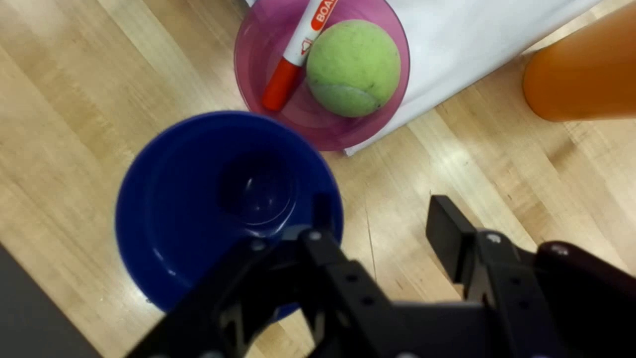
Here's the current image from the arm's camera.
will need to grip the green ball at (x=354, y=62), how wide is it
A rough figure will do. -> 62 mm.
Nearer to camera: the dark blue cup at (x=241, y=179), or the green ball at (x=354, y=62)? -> The green ball.
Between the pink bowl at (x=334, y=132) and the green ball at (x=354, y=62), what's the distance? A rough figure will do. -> 54 mm.
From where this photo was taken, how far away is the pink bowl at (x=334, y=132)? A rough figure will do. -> 264 mm.
